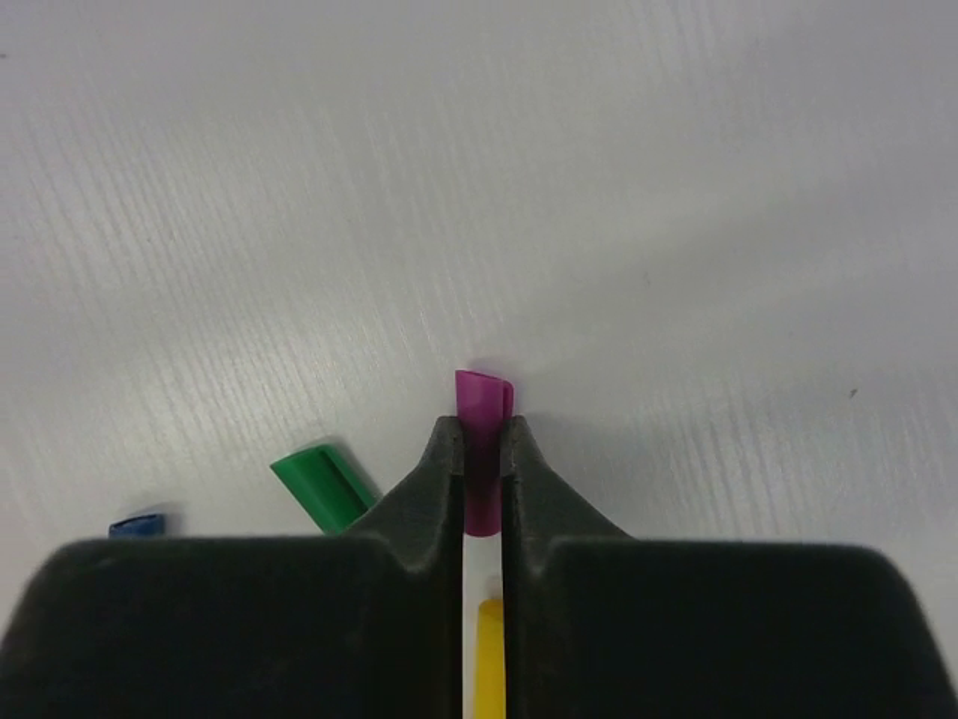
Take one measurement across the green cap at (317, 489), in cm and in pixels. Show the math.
True size ≈ 1.5 cm
Edge pixels: (299, 504), (348, 464)
Size in the image = sqrt((348 - 299)^2 + (504 - 464)^2) = 63 px
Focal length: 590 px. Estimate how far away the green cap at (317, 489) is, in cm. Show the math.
Distance = focal length * true size / size in the image = 590 * 1.5 / 63 = 14.0 cm
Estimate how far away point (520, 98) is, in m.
0.138
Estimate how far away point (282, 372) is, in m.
0.151
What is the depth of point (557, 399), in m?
0.149
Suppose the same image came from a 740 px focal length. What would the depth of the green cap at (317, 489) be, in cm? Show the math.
Distance = focal length * true size / size in the image = 740 * 1.5 / 63 = 17.6 cm
